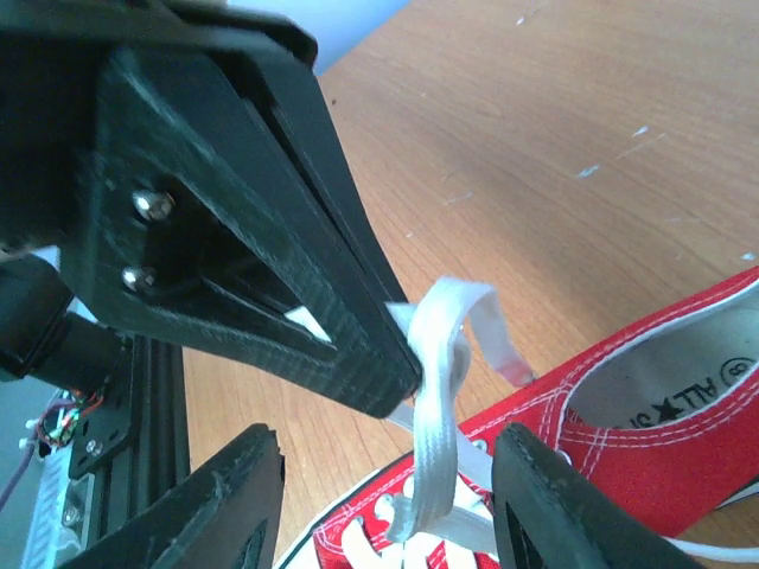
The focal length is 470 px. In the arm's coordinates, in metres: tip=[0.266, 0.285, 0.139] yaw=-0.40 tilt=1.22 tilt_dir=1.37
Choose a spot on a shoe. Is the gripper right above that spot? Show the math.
Shoe: pixel (652, 411)
Going straight down, the gripper lands at: (545, 562)
Gap right in the picture ≈ 0.055 m
Gap up in the picture ≈ 0.043 m
Picture right, in the arm's axes = (cos(yaw), sin(yaw)) = (cos(-0.40), sin(-0.40)) = (0.921, -0.389)
Picture up, in the arm's axes = (-sin(yaw), cos(yaw)) = (0.389, 0.921)
Move = gap right × picture right + gap up × picture up = 0.055 × (0.921, -0.389) + 0.043 × (0.389, 0.921) = (0.067, 0.018) m
Goal = tip + move = (0.266, 0.285) + (0.067, 0.018) = (0.333, 0.303) m
Length of the move = √(0.067² + 0.018²) = 0.069 m
Lined up (within 0.02 m)? 0.069 ≥ 0.02, so no
